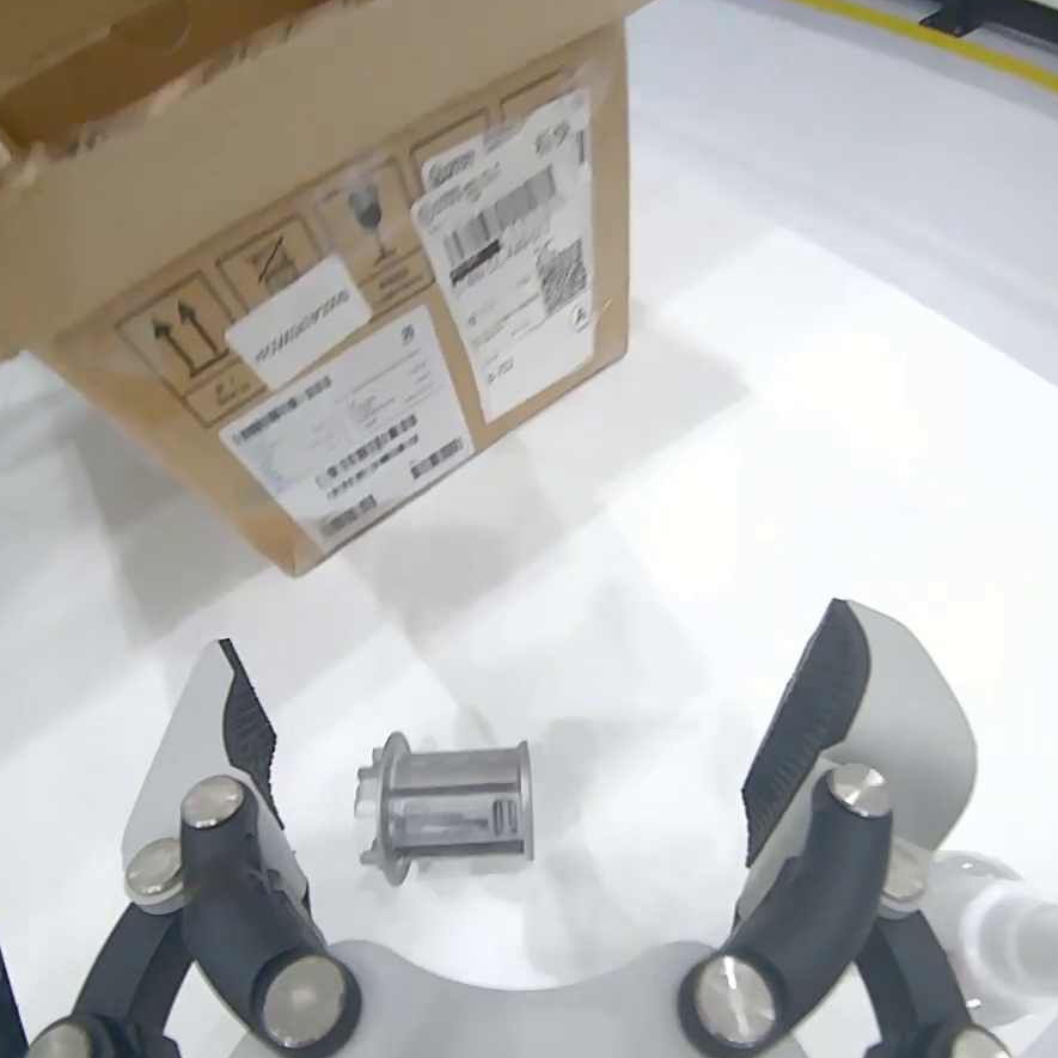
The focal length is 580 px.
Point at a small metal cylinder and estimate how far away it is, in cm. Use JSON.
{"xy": [447, 807], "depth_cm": 19.7}
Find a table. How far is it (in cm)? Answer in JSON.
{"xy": [875, 452], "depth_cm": 29.2}
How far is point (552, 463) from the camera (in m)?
0.314
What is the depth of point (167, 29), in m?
0.328
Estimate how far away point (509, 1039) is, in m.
0.056
